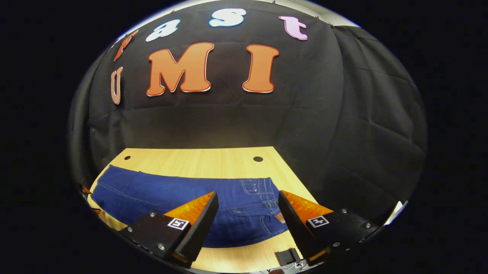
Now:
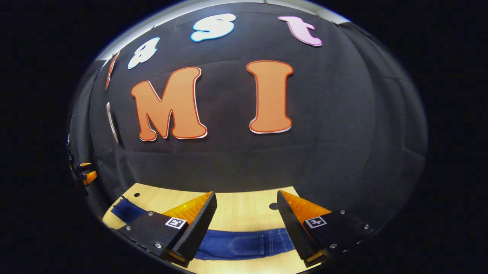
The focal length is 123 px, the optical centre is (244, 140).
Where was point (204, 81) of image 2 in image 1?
[214, 53]
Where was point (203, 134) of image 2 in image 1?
[206, 88]
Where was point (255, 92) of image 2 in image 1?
[248, 67]
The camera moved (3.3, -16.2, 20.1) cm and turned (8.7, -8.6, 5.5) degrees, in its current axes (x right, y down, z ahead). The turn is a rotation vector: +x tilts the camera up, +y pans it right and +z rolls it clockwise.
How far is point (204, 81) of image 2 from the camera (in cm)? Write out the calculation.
Same point in image 1: (214, 53)
Lens distortion: too large to triangulate
Depth ≈ 37.7 cm
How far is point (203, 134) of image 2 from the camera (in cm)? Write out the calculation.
Same point in image 1: (206, 88)
Lens distortion: too large to triangulate
Depth ≈ 45.2 cm
